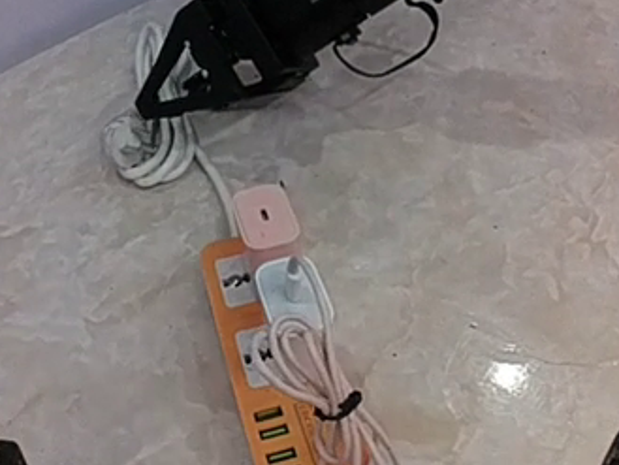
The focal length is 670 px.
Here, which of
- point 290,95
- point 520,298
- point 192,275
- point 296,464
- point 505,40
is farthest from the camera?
point 505,40

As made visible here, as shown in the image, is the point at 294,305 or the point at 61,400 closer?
the point at 294,305

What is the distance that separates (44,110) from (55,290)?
0.203 metres

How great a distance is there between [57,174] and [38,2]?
227 millimetres

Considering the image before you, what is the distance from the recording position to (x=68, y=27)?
0.621 m

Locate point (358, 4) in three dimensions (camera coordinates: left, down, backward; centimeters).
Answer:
(-3.0, -13.9, -39.1)

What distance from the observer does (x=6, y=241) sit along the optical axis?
0.421 m

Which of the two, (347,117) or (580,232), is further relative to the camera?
(347,117)

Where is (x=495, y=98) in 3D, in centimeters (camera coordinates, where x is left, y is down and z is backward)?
(-14.5, -10.2, -49.6)

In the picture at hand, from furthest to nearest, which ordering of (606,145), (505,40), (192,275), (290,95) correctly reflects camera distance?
(505,40) > (290,95) > (606,145) > (192,275)

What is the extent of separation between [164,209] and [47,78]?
222mm

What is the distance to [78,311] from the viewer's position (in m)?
0.380

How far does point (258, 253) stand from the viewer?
307 millimetres

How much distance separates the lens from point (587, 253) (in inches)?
15.14

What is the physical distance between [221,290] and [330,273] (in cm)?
8.0

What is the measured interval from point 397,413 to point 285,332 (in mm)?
90

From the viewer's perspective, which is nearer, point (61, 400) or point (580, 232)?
point (61, 400)

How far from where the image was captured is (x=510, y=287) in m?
0.374

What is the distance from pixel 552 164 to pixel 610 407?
188mm

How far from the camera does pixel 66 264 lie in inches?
15.99

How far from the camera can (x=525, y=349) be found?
0.344 metres

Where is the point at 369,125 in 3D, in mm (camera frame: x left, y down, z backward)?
(-44, -78, -482)

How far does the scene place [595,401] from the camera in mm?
317
